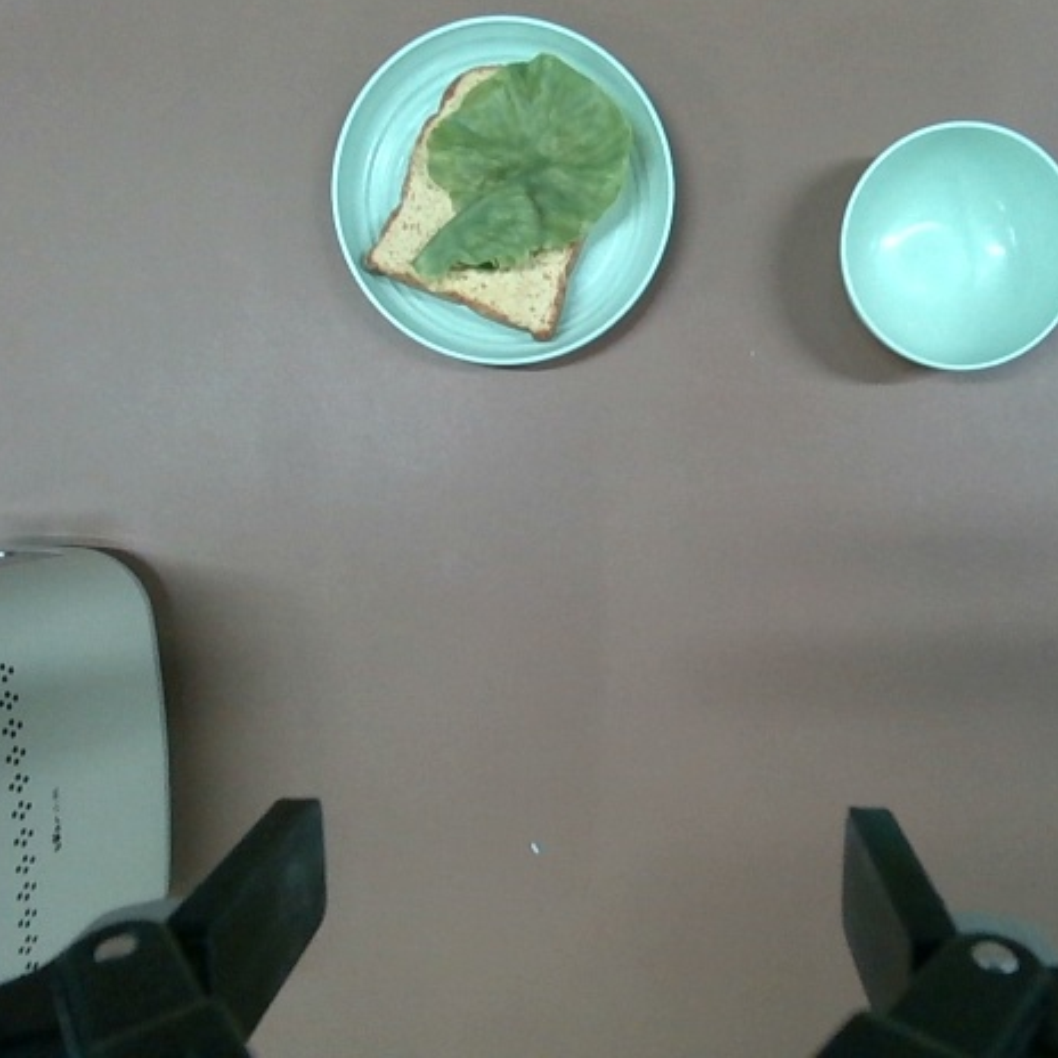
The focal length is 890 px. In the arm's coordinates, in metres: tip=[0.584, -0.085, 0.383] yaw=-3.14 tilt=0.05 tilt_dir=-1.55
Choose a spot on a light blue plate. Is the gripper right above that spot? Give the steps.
Light blue plate: at (625, 247)
Where the gripper would land: (626, 599)
Gap right in the image ≈ 0.004 m
Gap up in the image ≈ 0.212 m
Image right, in the arm's axes = (cos(yaw), sin(yaw)) = (cos(-3.14), sin(-3.14)) = (-1.000, -0.002)
Image up, in the arm's axes = (-sin(yaw), cos(yaw)) = (0.002, -1.000)
Move = gap right · image right + gap up · image up = 0.004 · (-1.000, -0.002) + 0.212 · (0.002, -1.000) = (-0.004, -0.212) m
New position = tip + move = (0.584, -0.085) + (-0.004, -0.212) = (0.580, -0.297) m
Distance to move = √((-0.004)² + (-0.212)²) = 0.212 m
Lined up (within 0.02 m)? 0.212 ≥ 0.02, so no
